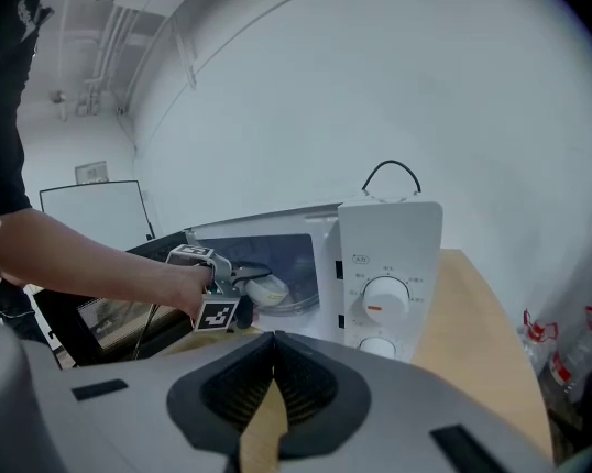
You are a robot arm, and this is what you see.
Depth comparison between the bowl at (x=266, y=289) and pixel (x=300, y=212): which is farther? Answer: The bowl at (x=266, y=289).
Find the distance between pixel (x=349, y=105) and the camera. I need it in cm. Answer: 54.3 centimeters.
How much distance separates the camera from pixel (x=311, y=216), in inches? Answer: 7.0 inches.
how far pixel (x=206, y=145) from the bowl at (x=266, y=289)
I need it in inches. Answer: 43.0 inches.
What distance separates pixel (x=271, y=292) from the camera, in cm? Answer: 28.9 centimeters.
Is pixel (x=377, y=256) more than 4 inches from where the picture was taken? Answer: Yes.
